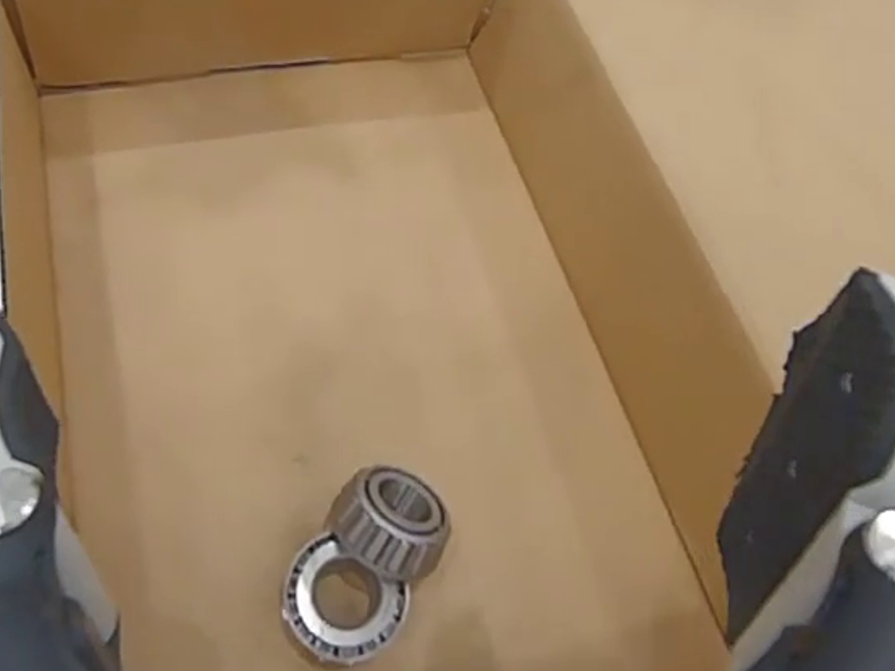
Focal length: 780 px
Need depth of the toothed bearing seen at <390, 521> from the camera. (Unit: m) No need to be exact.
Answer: Around 0.23 metres.
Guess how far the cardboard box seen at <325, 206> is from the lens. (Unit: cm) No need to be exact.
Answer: Around 32 centimetres.
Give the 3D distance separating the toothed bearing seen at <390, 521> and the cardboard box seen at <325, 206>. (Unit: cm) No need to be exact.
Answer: Around 14 centimetres.
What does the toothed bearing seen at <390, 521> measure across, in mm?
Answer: Around 36 millimetres.
